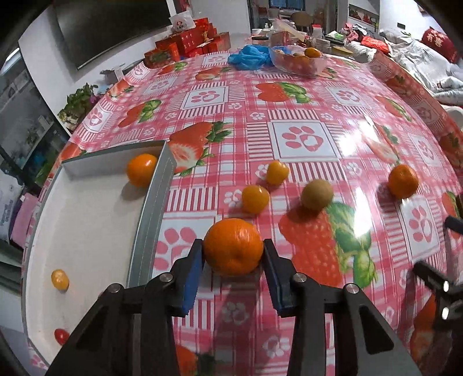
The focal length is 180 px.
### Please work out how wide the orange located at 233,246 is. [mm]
~36 mm

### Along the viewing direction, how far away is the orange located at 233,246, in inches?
~3.9 in

